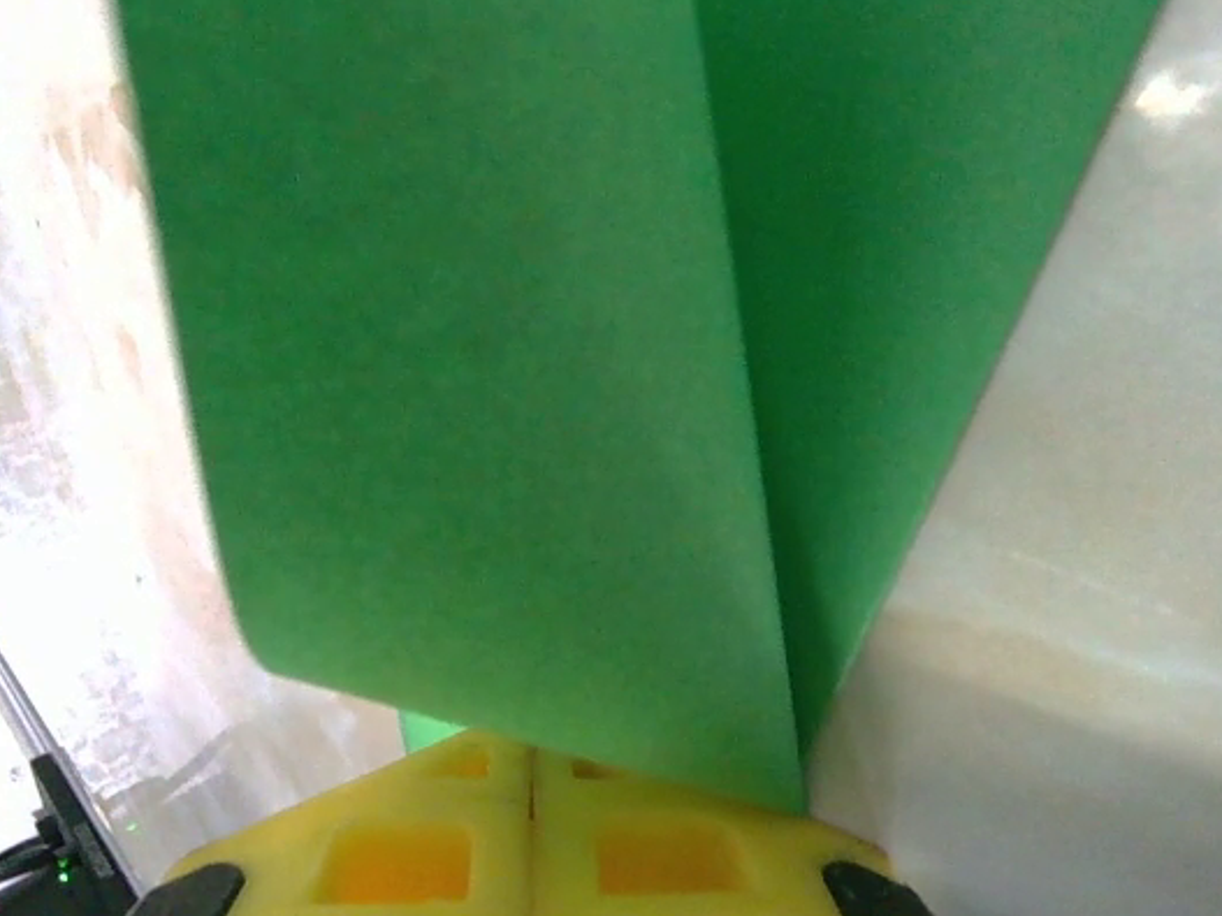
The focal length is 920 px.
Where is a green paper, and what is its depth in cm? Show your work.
Location: (420, 89)
Edge pixels: (187, 369), (733, 289)
Apparent size = √((733 − 187)² + (369 − 289)²) = 552 px
Physical size ≈ 3.3 cm
Depth = focal length × physical size / apparent size = 920 × 3.3 / 552 = 5.5 cm
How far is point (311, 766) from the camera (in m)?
0.15
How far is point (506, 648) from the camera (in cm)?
6.1
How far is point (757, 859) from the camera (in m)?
0.07
